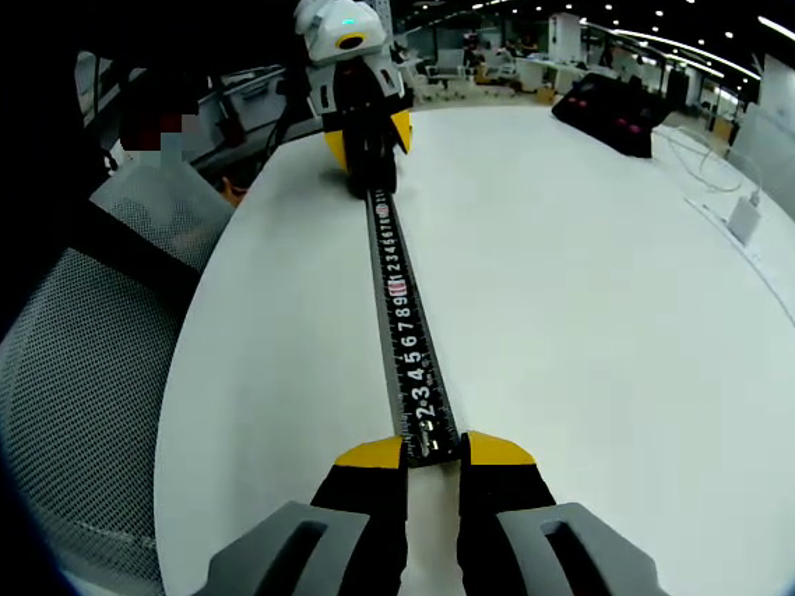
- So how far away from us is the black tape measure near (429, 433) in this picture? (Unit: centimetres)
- About 11.6 centimetres from the camera.
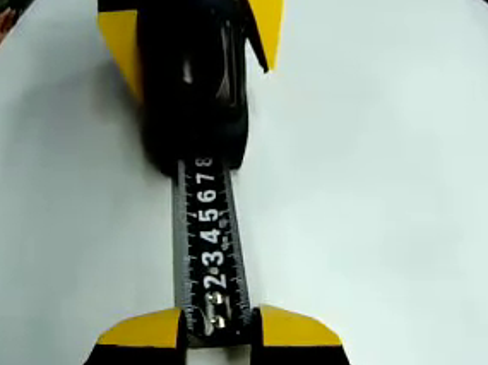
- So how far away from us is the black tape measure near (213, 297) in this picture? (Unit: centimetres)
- About 11.9 centimetres from the camera.
